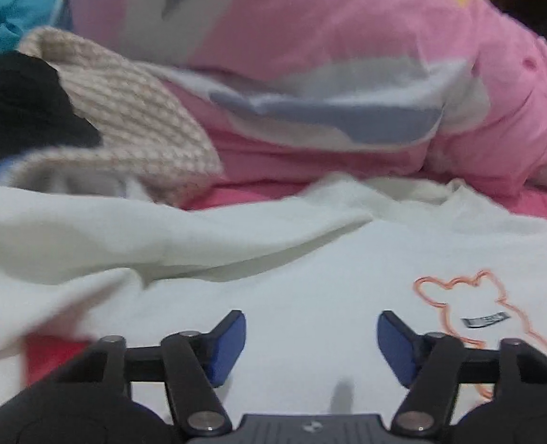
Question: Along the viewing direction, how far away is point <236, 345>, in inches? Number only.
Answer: 5

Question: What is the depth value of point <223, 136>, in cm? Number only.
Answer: 35

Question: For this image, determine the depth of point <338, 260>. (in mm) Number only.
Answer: 277

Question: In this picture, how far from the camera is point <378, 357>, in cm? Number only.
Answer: 20

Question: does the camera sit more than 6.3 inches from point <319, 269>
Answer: yep

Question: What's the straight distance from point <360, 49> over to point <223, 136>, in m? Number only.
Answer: 0.16

